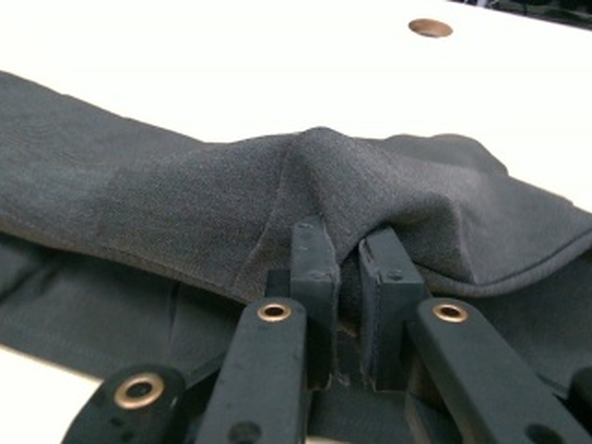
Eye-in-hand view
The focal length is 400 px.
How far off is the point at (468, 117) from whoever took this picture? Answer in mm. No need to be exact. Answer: 326 millimeters.
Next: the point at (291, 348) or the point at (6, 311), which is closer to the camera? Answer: The point at (291, 348).
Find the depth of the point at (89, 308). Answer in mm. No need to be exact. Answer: 204 millimeters.
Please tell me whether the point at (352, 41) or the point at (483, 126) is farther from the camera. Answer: The point at (352, 41).
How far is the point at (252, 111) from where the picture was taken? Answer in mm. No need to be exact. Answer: 328 millimeters.
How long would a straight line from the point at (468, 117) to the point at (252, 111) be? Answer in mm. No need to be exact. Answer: 177 millimeters.
